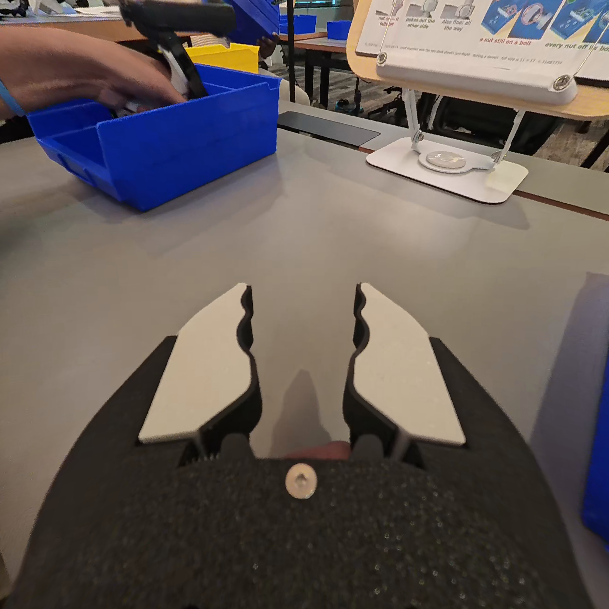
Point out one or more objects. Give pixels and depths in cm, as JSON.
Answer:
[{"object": "blue bin", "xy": [184, 148], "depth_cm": 32.7}, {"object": "bare grey table", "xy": [329, 230], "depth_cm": 31.2}]

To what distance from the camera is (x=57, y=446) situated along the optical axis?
161mm

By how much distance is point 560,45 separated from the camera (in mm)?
245

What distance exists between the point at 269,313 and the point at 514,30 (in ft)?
1.24

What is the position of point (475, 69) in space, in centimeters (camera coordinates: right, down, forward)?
(18.0, -24.8, 26.9)

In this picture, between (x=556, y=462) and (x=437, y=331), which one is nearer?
(x=556, y=462)

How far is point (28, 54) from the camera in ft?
0.86

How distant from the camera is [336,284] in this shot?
0.834ft

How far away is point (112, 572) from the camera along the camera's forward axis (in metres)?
0.04

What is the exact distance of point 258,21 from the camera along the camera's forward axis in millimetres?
1143

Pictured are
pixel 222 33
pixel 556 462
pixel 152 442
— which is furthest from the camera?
pixel 222 33

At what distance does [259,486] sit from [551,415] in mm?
222

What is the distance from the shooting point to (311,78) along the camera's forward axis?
2.50 meters

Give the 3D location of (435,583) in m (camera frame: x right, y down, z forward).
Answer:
(0.019, 0.042, 0.038)

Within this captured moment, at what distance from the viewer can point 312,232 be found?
12.17 inches

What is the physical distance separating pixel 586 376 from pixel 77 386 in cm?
37.8

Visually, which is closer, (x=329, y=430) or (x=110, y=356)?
(x=329, y=430)

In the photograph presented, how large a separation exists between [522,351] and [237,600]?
0.25 meters
